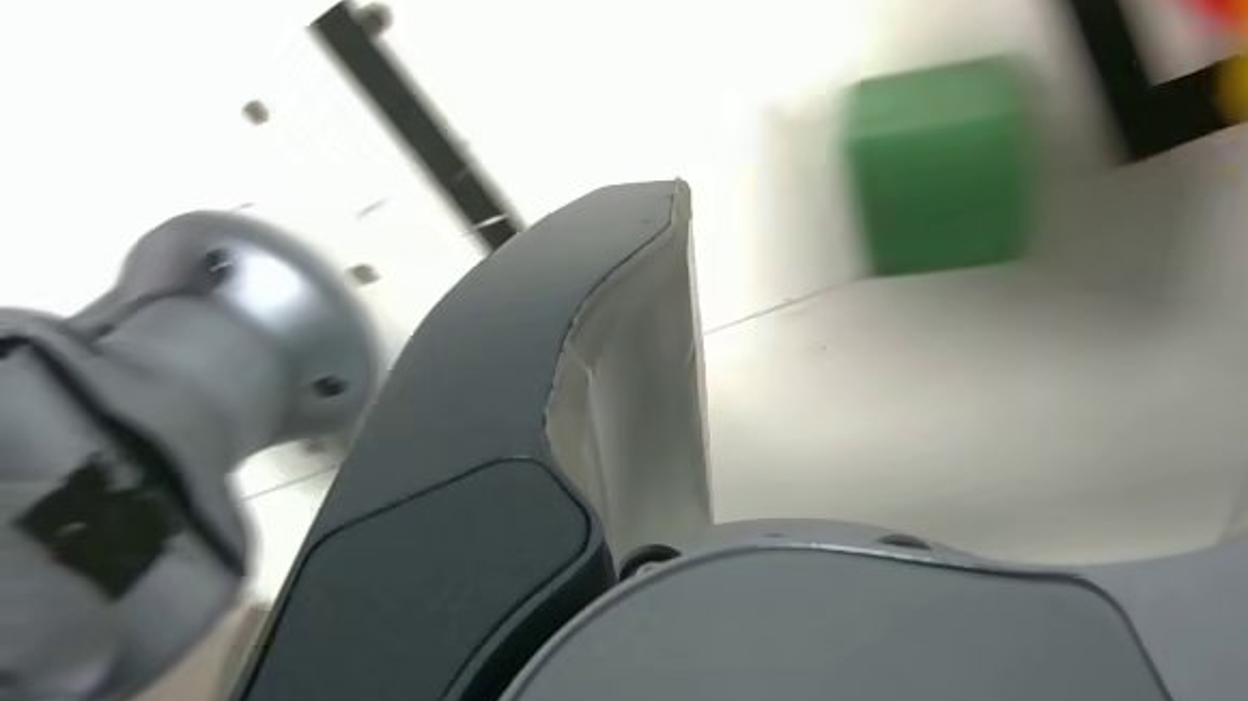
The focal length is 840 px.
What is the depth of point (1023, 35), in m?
0.21
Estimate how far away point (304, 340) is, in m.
0.31
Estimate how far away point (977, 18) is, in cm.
21.3
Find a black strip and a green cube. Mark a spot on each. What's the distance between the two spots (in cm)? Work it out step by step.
Black strip: at (485, 213), depth ≈ 28.1 cm
Green cube: at (934, 138), depth ≈ 19.4 cm
Difference in the image plane ≈ 12.5 cm
Depth difference = 28.1 - 19.4 = 8.7 cm
Distance = sqrt(difference in the image plane^2 + depth difference^2) = sqrt(12.5^2 + 8.7^2) = 15.2 cm
